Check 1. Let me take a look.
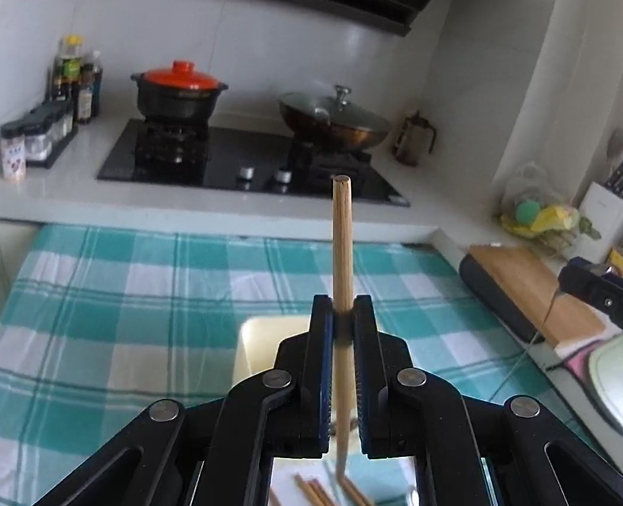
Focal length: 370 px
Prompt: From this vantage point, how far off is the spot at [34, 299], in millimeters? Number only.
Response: 434

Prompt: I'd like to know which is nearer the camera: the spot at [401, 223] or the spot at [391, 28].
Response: spot at [401, 223]

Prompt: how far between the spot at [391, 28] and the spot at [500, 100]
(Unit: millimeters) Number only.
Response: 422

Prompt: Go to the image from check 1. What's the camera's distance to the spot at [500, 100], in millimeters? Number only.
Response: 897

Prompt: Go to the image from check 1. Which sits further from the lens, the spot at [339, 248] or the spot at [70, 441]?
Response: spot at [70, 441]

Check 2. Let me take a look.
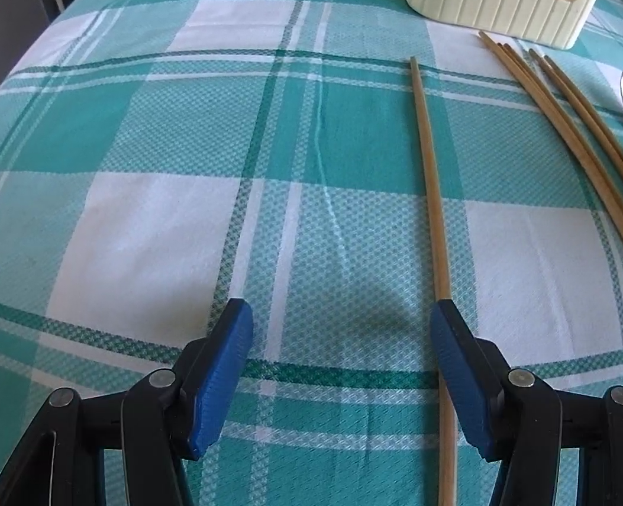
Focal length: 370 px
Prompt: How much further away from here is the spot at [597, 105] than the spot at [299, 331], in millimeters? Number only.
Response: 64

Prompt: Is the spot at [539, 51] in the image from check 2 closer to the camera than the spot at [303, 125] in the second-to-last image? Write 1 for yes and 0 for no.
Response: 1

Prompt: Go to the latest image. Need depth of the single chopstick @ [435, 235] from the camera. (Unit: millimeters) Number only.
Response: 143

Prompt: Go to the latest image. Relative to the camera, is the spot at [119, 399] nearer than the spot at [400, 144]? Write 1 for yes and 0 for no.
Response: 1

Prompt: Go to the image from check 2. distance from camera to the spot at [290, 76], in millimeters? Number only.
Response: 186

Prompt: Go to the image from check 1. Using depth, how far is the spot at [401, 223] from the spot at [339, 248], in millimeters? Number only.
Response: 714

